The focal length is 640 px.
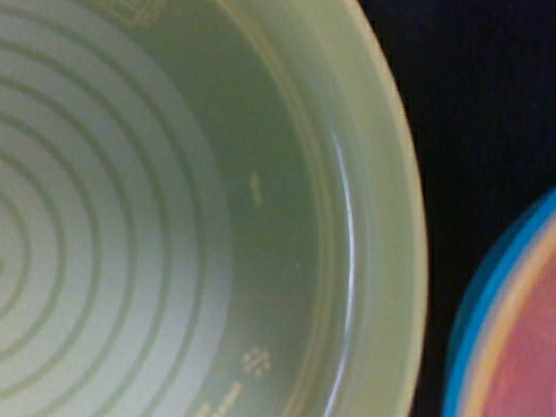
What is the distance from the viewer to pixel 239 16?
128 millimetres

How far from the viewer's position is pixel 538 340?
12.5 cm

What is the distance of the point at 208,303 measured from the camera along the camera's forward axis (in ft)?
0.427

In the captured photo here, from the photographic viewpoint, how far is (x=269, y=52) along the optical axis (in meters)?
0.128

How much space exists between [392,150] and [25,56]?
0.075 m

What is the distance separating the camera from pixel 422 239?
113 millimetres

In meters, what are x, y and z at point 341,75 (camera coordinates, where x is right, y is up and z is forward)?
(0.012, 0.025, 0.121)

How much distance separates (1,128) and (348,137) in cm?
6.9

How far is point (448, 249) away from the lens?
0.130m

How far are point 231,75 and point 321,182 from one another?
1.11 inches

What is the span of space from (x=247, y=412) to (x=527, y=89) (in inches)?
3.37

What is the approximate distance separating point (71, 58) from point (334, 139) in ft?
0.181

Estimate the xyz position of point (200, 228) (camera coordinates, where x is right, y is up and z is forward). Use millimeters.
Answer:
(-16, -4, 130)

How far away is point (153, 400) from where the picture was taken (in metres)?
0.131

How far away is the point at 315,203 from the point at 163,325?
3.9cm

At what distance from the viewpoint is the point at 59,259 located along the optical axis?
0.427ft

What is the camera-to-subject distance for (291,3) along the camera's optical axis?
0.124 metres

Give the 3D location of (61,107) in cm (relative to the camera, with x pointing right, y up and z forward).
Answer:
(-4.3, 2.0, 12.9)
